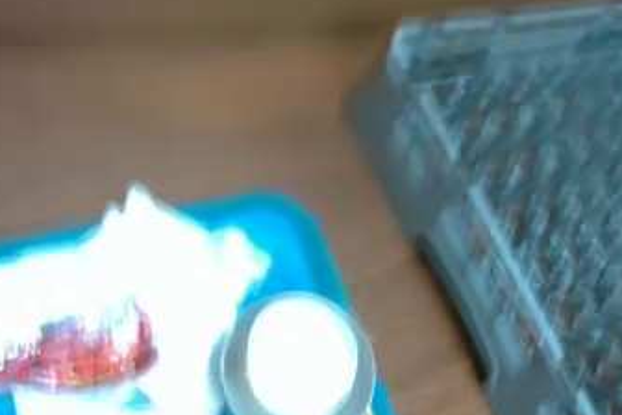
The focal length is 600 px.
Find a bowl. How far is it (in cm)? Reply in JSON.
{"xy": [280, 343], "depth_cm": 40.4}
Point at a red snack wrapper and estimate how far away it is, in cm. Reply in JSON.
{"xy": [82, 356], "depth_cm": 40.9}
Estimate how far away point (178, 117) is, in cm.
53.7
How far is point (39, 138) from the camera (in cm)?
47.9
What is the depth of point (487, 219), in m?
0.509
